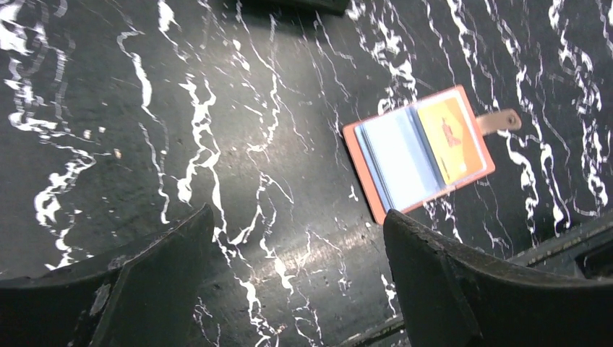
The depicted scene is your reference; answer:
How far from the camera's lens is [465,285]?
0.07 m

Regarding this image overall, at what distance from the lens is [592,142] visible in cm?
40.2

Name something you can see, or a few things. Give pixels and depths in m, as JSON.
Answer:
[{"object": "pale blue card", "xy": [394, 155], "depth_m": 0.317}, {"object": "orange card", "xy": [449, 138], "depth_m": 0.334}]

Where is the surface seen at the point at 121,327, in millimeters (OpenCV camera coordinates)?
(-44, 37, 75)

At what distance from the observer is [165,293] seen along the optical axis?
99 millimetres

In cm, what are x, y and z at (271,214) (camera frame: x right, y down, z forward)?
(-2.7, 3.5, 29.3)

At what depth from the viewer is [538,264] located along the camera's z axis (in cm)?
36.3

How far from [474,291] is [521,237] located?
364 mm

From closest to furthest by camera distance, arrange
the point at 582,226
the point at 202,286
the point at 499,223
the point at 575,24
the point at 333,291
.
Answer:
the point at 202,286 → the point at 333,291 → the point at 499,223 → the point at 582,226 → the point at 575,24

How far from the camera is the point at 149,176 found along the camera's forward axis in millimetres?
271

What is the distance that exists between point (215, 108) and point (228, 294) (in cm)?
16.9

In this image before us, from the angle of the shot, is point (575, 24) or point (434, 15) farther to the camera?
point (575, 24)

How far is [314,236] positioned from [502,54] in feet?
1.06

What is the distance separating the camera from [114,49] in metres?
0.27

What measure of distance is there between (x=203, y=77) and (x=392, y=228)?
232 mm

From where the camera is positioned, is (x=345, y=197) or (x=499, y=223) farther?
(x=499, y=223)

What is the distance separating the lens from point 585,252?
0.38m

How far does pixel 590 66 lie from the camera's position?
1.357ft
